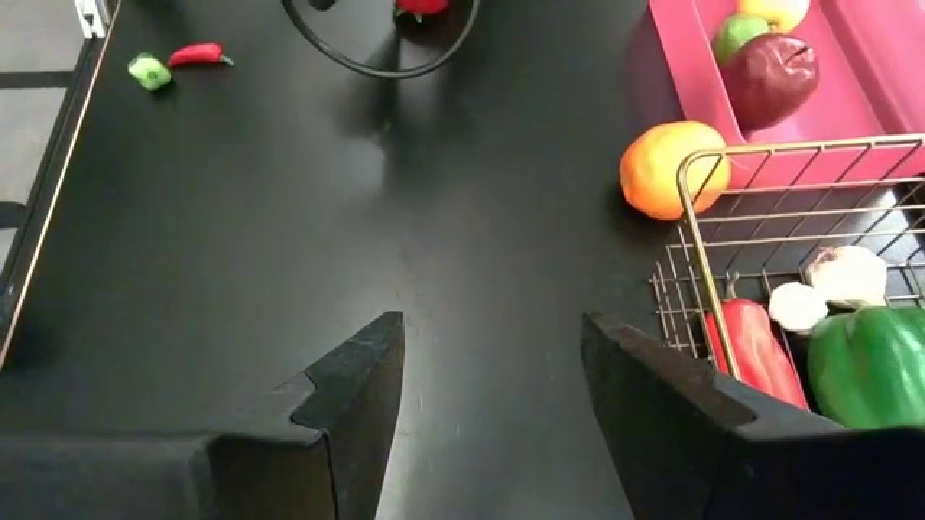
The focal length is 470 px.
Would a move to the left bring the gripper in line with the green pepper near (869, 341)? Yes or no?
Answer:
no
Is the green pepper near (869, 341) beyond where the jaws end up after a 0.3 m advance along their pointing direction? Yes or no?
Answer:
no
